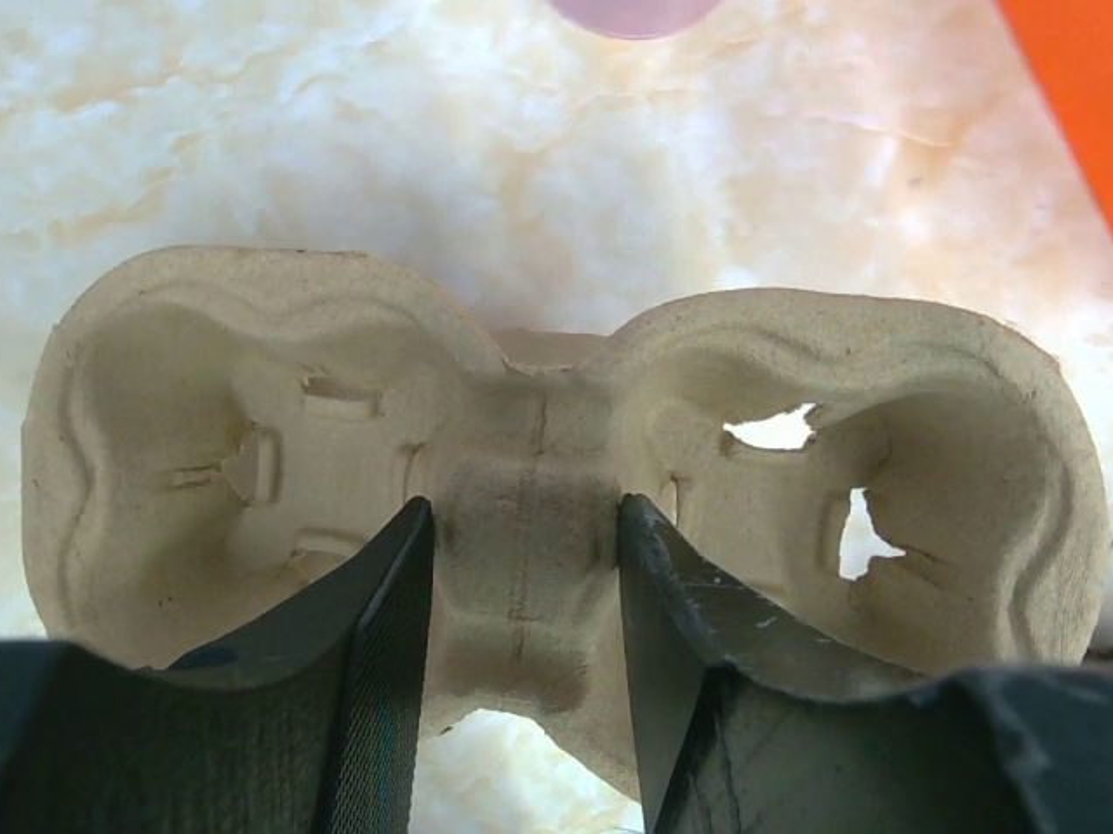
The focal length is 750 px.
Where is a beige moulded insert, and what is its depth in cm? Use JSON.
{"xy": [273, 391], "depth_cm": 19.4}
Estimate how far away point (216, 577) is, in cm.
19.0
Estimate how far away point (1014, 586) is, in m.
0.144
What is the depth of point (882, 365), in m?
0.140
